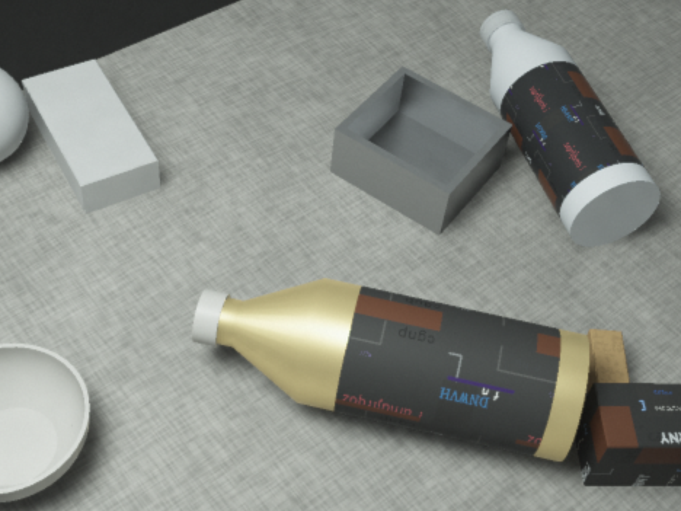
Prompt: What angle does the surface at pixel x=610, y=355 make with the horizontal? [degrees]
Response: 0°

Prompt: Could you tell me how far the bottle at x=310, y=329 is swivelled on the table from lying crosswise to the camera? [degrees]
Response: 12°

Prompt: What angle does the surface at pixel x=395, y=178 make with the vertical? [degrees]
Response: 0°

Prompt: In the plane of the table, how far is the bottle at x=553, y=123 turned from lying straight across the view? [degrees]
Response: 72°

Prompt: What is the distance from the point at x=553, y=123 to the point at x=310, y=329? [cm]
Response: 23.3 centimetres

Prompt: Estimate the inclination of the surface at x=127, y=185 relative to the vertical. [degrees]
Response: 0°

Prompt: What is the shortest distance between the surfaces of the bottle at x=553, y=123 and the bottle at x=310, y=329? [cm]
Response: 9.4 centimetres

